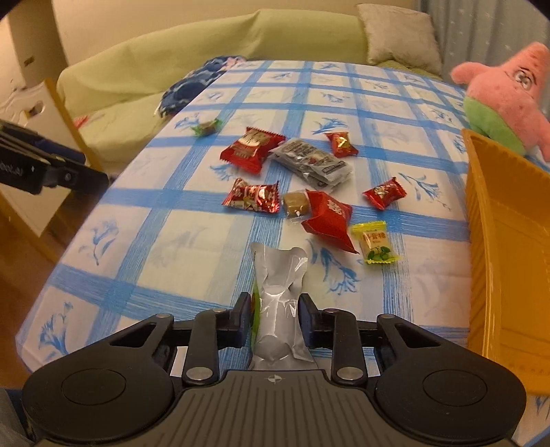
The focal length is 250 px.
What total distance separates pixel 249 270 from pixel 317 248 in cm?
5.9

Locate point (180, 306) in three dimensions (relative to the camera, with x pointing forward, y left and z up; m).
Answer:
(0.182, 0.071, -0.052)

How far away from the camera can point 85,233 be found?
0.236 m

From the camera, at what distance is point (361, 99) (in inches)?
16.18

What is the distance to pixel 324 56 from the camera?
1.139 m

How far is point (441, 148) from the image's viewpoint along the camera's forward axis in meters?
0.309

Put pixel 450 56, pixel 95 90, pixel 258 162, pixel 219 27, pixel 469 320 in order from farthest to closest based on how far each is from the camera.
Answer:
pixel 95 90, pixel 219 27, pixel 450 56, pixel 258 162, pixel 469 320

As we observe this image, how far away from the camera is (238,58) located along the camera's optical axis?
1.129m

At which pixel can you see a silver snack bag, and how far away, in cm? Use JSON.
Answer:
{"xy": [280, 309], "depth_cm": 12.7}

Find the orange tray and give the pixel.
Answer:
(509, 248)

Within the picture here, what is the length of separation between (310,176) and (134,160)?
24.9 centimetres

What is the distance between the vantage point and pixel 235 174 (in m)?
0.279

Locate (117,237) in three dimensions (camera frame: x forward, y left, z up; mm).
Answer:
(229, 161, 0)

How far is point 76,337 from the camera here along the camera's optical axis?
161 millimetres

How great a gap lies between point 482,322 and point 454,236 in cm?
12.0

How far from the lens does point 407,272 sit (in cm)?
19.2

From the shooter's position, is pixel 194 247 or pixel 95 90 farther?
pixel 95 90

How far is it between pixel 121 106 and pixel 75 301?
1.848m

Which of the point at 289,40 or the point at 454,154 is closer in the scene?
the point at 454,154
